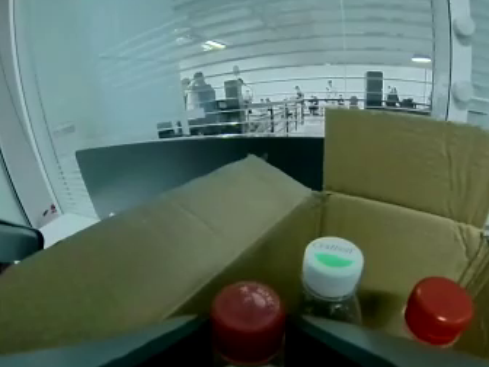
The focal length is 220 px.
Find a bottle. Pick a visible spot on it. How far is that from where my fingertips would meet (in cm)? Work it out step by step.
Where the fingertips would meet: at (233, 309), depth: about 10.7 cm
Bottle: at (334, 261), depth: about 11.0 cm
Ahead = object depth - fingertip depth = 11.0 - 10.7 = 0.3 cm
Right of the fingertips: about 5.3 cm
Down from the fingertips: about -2.4 cm
Total distance = sqrt(ahead^2 + right^2 + down^2) = sqrt(0.3^2 + 5.3^2 + (-2.4)^2) = 5.8 cm
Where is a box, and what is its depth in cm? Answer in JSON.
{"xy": [411, 191], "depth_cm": 17.9}
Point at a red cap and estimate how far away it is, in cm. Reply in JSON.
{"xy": [249, 319], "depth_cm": 9.4}
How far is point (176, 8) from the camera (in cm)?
34.5
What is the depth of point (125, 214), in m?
0.159
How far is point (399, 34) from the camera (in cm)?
24.5
